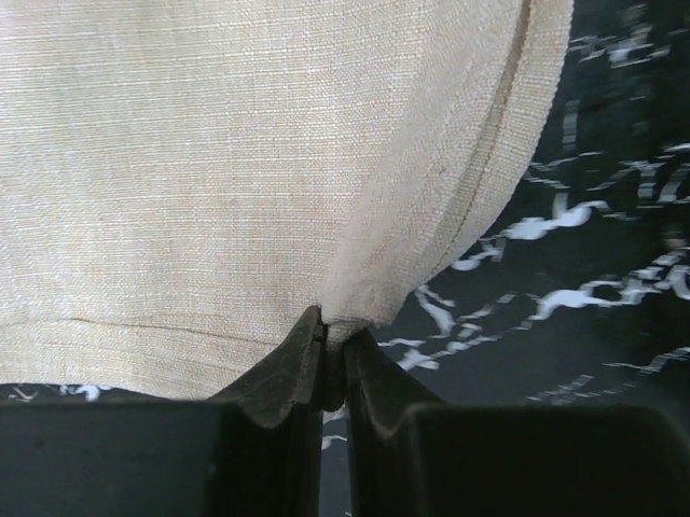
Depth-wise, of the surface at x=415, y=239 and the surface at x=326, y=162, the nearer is the surface at x=415, y=239.
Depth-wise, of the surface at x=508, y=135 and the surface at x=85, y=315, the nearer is the surface at x=508, y=135.
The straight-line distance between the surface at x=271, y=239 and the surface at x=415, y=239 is 5.5 centimetres.
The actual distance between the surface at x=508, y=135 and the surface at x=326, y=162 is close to 5.8 centimetres.
